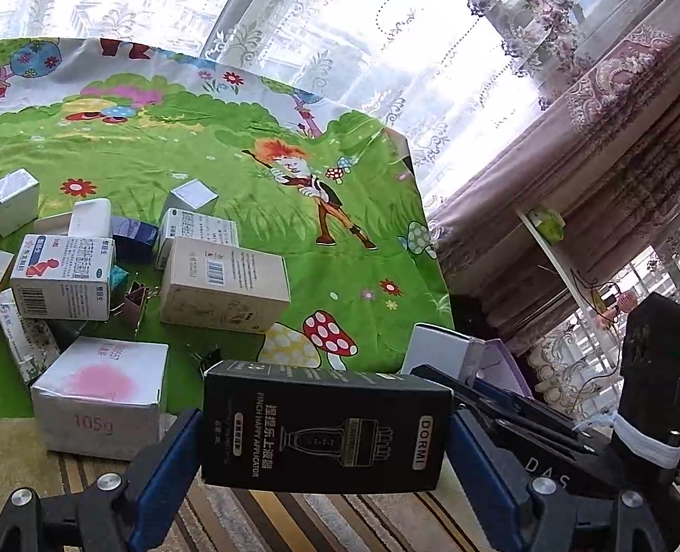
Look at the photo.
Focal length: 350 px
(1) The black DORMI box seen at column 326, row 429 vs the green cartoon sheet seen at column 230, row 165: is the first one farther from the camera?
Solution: No
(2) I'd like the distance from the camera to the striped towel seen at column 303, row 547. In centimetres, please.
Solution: 12.0
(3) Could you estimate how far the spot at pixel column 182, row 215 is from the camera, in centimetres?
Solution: 28.3
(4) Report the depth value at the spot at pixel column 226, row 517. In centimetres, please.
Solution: 12.2
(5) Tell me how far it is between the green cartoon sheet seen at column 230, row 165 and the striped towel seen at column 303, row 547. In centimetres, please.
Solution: 45.3
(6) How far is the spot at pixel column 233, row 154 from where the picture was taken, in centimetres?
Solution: 47.6
